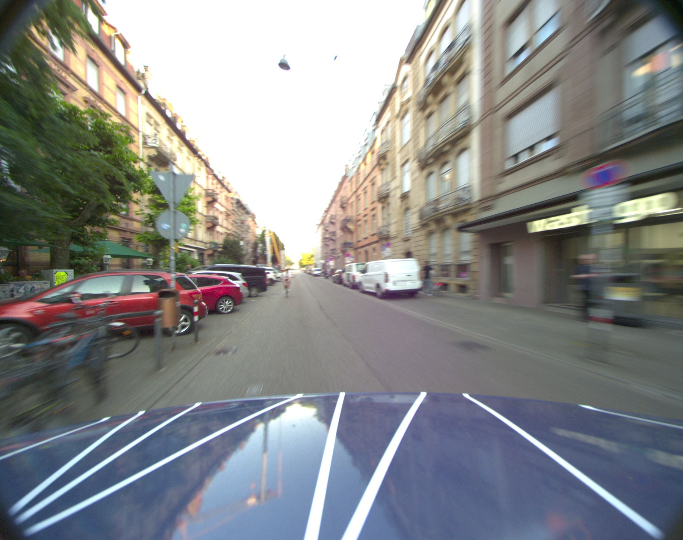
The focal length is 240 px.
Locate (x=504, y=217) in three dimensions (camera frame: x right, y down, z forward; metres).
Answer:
(5.17, -1.77, 7.65)

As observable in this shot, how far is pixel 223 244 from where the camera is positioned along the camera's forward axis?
115 ft

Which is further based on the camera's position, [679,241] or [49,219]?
[679,241]

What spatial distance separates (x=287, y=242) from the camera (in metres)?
74.7

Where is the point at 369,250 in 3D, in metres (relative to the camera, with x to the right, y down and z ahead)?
(2.93, -2.45, 26.60)

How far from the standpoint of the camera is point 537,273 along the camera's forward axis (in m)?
7.83

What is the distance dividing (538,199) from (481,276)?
140 inches

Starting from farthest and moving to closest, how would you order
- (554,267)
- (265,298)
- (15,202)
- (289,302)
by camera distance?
(265,298)
(289,302)
(554,267)
(15,202)

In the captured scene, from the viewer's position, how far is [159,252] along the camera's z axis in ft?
52.6

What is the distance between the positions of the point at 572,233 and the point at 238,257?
3514 centimetres

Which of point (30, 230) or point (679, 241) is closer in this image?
point (30, 230)

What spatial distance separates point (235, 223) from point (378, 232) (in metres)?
37.5

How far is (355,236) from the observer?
3208 centimetres

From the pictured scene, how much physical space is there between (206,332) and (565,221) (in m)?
10.4

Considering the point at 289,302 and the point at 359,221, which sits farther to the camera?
the point at 359,221

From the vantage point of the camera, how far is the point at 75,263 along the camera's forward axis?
31.7 ft

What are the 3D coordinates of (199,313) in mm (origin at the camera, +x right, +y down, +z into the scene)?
(-3582, 1013, 6007)

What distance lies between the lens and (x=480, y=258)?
10254mm

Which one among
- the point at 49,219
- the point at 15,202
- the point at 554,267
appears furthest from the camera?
the point at 554,267

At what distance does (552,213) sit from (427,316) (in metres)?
4.48

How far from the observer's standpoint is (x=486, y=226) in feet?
28.2

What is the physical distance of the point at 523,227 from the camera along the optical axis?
8.29 metres

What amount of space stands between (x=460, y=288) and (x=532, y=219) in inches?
202
